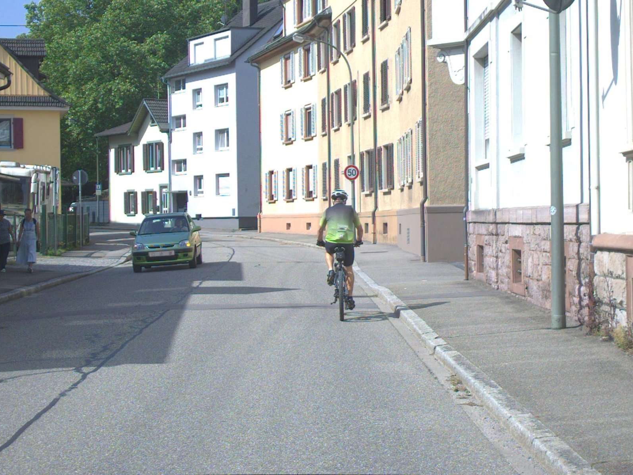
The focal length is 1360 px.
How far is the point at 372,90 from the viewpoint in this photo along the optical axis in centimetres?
5168

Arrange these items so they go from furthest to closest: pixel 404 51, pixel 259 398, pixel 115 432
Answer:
1. pixel 404 51
2. pixel 259 398
3. pixel 115 432

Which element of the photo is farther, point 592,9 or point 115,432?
point 592,9

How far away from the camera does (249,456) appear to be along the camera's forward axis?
839 centimetres

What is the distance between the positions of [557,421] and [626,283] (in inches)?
171

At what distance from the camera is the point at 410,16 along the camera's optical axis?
1734 inches

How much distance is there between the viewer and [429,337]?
1596cm

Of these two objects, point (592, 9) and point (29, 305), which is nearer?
point (592, 9)

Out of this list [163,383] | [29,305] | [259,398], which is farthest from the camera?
[29,305]

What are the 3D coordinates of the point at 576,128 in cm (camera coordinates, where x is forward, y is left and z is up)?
(1651, -315, 132)

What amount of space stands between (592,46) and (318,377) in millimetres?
5123

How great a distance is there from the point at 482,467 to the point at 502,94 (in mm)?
14340

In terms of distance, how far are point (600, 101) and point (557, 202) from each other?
3.15 meters

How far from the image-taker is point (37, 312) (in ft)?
69.3

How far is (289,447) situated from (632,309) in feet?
17.4

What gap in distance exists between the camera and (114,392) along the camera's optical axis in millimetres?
11176

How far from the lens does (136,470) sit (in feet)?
25.9

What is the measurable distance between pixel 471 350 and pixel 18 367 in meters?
4.50

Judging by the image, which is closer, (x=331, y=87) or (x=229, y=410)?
(x=229, y=410)

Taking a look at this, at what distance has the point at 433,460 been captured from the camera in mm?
8438

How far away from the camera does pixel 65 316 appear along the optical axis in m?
20.0

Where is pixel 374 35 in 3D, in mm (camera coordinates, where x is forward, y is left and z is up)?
(50633, -2185, 7473)

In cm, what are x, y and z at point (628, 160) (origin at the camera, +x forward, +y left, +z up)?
(1317, -302, 74)
